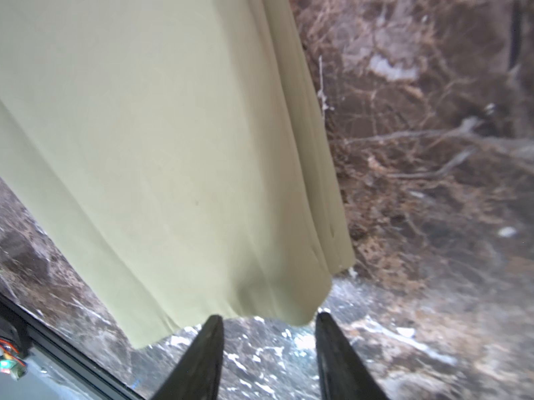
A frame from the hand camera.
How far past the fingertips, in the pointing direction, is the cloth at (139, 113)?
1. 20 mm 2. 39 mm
2.
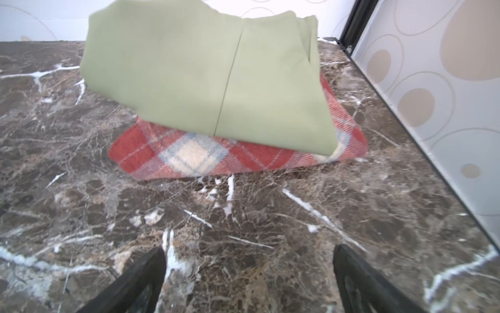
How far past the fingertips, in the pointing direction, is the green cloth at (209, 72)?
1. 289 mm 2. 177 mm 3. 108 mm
3.
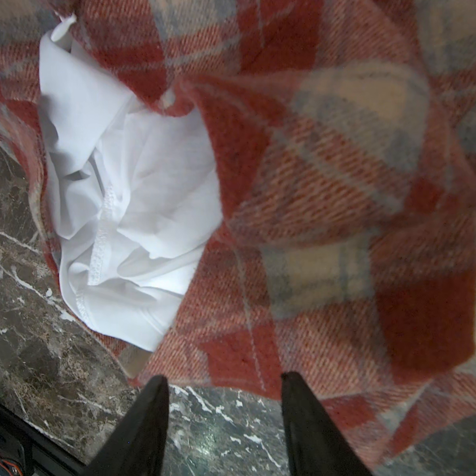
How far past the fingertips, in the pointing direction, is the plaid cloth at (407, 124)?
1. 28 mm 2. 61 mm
1.
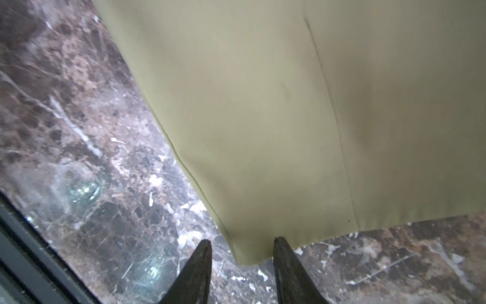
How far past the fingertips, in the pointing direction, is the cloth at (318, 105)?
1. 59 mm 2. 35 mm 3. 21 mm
2.
